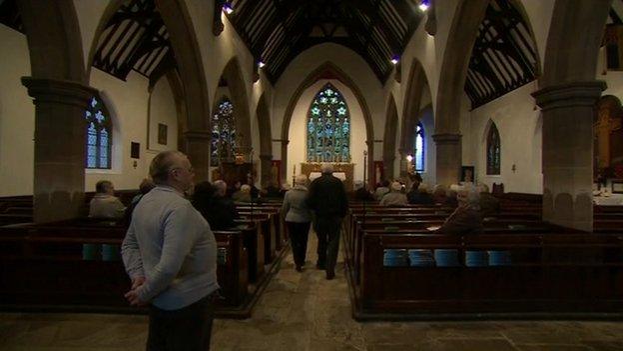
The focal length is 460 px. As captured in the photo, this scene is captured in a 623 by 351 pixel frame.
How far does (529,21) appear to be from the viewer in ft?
21.7

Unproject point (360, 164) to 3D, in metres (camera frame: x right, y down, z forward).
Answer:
(2.45, -0.54, 22.83)

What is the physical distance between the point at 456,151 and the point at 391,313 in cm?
726

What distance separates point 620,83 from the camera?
10.8m

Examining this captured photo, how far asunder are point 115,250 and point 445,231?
317 centimetres

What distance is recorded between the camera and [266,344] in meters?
3.62

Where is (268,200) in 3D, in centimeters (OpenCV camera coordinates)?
(-107, 61, 1133)

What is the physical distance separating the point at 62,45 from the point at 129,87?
10.4 meters

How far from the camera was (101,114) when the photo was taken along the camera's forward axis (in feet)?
49.1

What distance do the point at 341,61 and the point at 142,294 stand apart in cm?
2105

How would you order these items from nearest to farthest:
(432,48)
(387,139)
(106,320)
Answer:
(106,320), (432,48), (387,139)

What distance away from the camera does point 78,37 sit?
20.1 feet

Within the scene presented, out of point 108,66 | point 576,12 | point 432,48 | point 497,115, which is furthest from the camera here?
point 497,115

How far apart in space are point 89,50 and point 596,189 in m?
11.9

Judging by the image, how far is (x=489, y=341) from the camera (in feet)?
12.0

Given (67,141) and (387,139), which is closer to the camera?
(67,141)

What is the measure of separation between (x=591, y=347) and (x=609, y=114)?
385 inches

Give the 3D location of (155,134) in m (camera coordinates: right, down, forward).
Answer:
(-6.16, -1.61, 18.17)

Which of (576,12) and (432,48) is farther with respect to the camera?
(432,48)

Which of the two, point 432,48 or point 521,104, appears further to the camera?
point 521,104

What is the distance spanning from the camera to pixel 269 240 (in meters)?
6.83

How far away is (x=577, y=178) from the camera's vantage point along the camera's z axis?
5484mm

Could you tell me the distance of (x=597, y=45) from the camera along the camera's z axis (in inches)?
212
